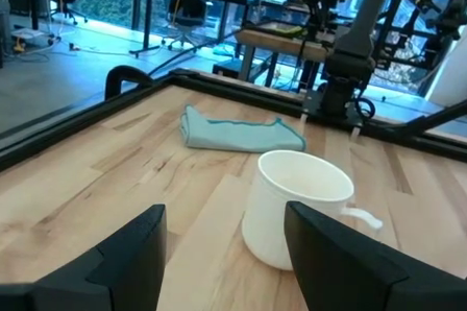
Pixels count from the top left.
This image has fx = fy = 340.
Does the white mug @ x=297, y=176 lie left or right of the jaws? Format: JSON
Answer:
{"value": "right"}
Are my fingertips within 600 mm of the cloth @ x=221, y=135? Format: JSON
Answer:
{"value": true}
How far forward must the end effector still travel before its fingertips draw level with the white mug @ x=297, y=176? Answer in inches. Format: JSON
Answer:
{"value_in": 8.3}
